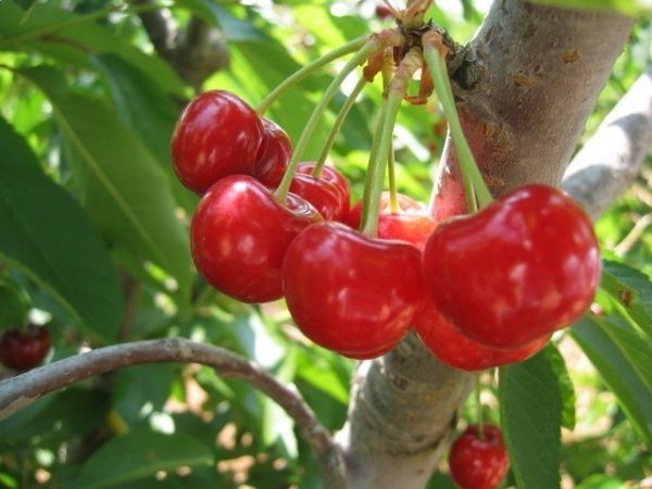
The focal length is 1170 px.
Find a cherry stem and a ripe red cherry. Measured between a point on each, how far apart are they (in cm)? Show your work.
Cherry stem: pixel (386, 142), depth ≈ 17.3 cm
Ripe red cherry: pixel (514, 267), depth ≈ 15.3 cm
Difference in the image plane ≈ 2.4 cm
Depth difference = 17.3 − 15.3 = 2.0 cm
Straight-line distance = √(difference in the image plane² + depth difference²) = √(2.4² + 2.0²) = 3.1 cm
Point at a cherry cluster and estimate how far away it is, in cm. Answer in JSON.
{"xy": [387, 273], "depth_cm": 16.5}
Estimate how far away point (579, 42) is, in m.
0.172
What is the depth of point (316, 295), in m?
0.164
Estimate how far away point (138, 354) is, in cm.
20.7
